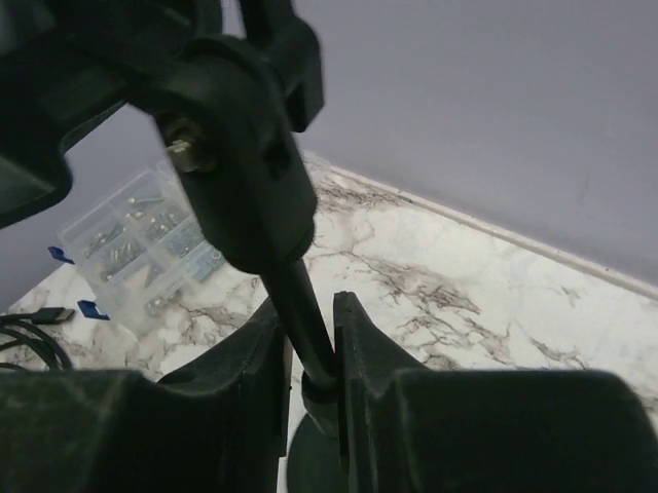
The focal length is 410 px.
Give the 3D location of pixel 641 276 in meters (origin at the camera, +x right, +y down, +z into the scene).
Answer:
(0.224, 0.020, 0.288)

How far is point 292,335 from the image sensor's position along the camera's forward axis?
0.338 feet

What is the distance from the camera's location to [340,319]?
0.11 meters

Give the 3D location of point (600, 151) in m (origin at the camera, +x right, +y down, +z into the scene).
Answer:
(0.168, -0.061, 0.249)

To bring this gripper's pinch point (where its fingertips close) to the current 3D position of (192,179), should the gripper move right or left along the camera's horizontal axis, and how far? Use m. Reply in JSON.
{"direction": "left", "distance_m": 0.018}

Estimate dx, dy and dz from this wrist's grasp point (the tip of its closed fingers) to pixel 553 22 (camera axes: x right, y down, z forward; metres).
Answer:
(0.126, -0.142, 0.066)

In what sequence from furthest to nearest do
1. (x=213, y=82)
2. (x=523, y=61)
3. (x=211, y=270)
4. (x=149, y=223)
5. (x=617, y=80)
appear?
1. (x=149, y=223)
2. (x=211, y=270)
3. (x=523, y=61)
4. (x=617, y=80)
5. (x=213, y=82)

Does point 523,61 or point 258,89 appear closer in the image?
point 258,89

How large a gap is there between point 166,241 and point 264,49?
15.51 inches

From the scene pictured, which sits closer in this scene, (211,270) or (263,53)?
(263,53)

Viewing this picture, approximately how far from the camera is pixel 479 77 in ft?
0.88

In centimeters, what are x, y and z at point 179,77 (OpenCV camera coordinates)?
(-2.4, -2.7, 6.3)

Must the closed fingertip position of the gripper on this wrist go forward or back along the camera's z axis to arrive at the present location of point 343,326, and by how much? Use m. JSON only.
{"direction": "back", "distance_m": 0.045}

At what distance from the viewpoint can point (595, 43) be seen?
0.683 ft

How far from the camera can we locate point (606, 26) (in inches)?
7.89

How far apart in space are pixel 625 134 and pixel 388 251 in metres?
0.20

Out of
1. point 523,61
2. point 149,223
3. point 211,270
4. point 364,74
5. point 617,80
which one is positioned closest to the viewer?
point 617,80

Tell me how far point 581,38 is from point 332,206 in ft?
0.85

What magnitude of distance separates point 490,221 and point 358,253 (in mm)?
122

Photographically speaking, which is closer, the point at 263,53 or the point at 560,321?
the point at 263,53

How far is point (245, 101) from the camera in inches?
2.58

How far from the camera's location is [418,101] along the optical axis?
1.056 ft

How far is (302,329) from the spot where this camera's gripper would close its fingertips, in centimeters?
4.8

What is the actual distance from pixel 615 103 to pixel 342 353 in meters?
0.23

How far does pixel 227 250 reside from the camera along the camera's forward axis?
8.0 cm

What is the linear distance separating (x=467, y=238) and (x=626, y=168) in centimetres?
13.1

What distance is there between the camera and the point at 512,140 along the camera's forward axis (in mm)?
288
